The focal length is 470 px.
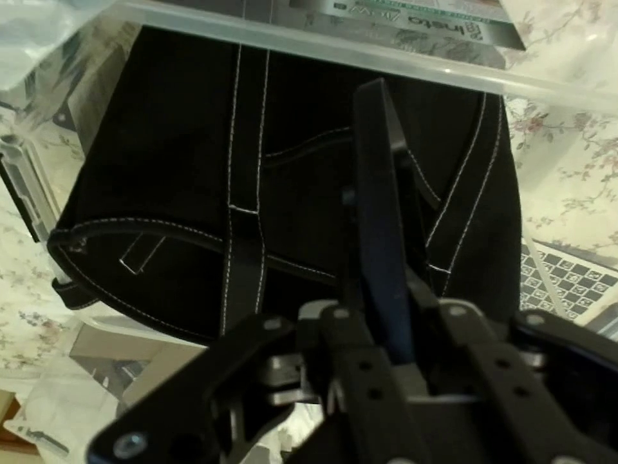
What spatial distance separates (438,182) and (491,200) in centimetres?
5.2

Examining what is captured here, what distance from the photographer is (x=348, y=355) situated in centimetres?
10.0

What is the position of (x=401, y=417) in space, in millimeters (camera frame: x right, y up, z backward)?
(16, -32, -81)

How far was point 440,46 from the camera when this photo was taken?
287mm

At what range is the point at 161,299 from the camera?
0.454 m

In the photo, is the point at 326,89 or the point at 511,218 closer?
the point at 326,89

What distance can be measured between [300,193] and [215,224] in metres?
0.101

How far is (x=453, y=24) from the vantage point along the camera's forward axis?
1.022 feet

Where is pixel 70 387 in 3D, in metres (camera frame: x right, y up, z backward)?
(-0.541, -0.353, -1.049)

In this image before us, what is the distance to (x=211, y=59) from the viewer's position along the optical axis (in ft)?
1.281

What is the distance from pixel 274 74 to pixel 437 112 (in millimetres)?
140

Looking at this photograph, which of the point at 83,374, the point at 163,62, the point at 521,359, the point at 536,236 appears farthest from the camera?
the point at 83,374

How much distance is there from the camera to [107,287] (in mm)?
417

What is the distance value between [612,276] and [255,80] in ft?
1.992

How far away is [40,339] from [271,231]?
92.9cm

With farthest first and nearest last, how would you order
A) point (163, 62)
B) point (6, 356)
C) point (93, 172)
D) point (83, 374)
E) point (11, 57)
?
point (6, 356), point (83, 374), point (163, 62), point (93, 172), point (11, 57)

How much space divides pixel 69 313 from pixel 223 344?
101.9cm

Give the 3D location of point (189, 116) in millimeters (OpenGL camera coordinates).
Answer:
(-95, 92, -371)

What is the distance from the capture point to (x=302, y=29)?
27.3 cm

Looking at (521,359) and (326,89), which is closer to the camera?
(521,359)

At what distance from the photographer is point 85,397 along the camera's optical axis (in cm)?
103.9

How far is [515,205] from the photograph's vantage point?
41.5 centimetres

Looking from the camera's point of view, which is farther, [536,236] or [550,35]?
[536,236]
